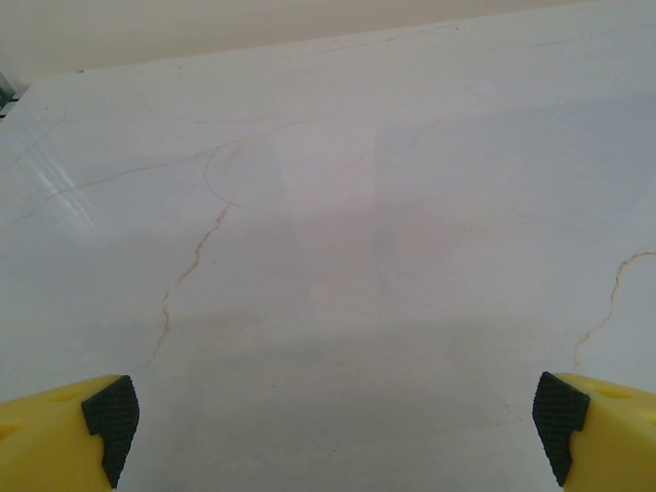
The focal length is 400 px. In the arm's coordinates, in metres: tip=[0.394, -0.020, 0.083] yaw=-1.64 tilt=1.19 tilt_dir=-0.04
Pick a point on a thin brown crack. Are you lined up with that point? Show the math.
Thin brown crack: at (631, 258)
Where the gripper would land if lowered vertically: (350, 470)
Error right in the image ~ 0.136 m
Error up in the image ~ 0.086 m
Image right, in the arm's axes = (cos(yaw), sin(yaw)) = (cos(-1.64), sin(-1.64)) = (-0.069, -0.998)
Image up, in the arm's axes = (-sin(yaw), cos(yaw)) = (0.998, -0.069)
Move = error right * image right + error up * image up = 0.136 * (-0.069, -0.998) + 0.086 * (0.998, -0.069) = (0.076, -0.142) m
Goal = tip + move = (0.394, -0.020) + (0.076, -0.142) = (0.470, -0.162) m
Length of the move = sqrt(0.076**2 + (-0.142)**2) = 0.161 m
Lined up (within 0.02 m)? 0.161 >= 0.02, so no
